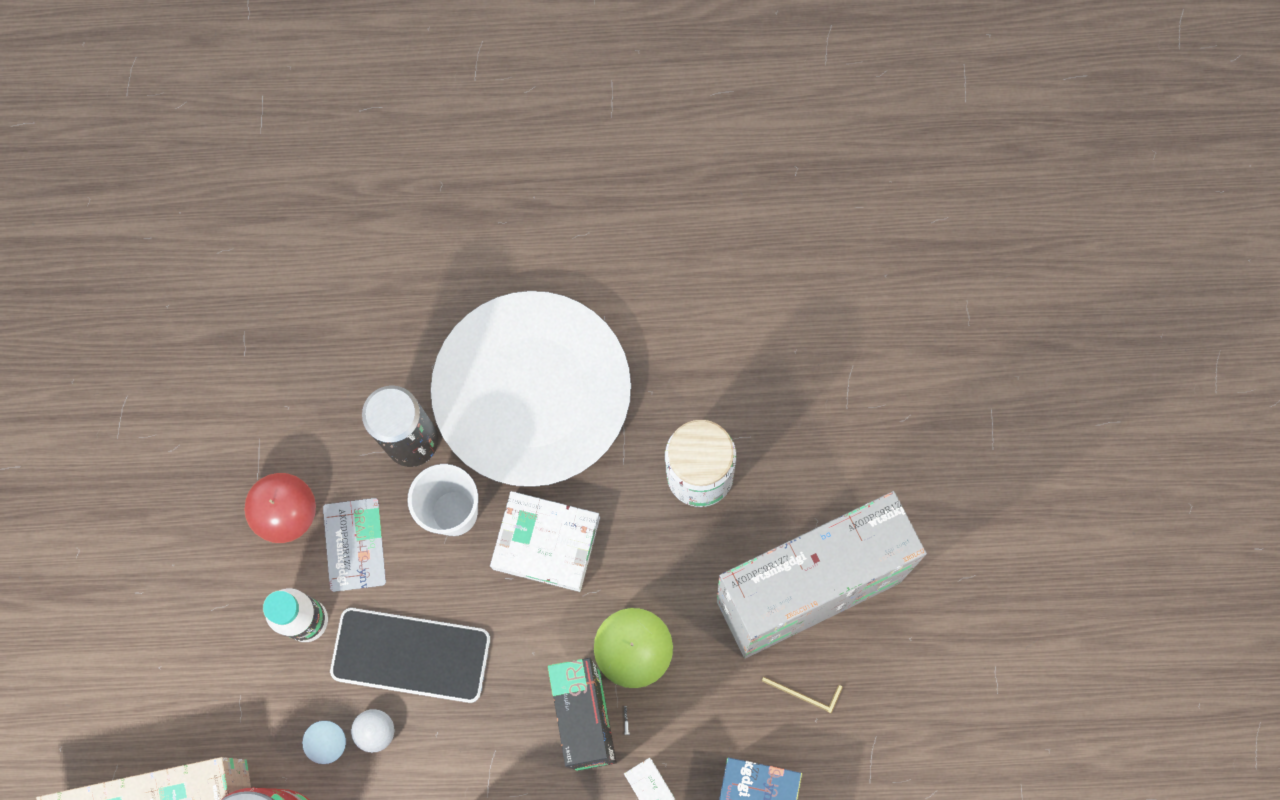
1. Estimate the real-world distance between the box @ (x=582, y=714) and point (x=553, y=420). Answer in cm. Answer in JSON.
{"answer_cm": 35}
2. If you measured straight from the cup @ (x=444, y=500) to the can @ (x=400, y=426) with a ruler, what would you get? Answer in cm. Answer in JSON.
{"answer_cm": 14}
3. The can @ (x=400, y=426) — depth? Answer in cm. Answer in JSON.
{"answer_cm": 167}
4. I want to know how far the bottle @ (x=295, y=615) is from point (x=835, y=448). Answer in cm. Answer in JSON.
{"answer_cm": 54}
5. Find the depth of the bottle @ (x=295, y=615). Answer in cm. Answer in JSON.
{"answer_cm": 166}
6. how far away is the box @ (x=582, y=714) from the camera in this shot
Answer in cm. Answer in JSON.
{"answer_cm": 157}
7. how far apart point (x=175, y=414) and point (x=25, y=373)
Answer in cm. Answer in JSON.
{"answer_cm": 16}
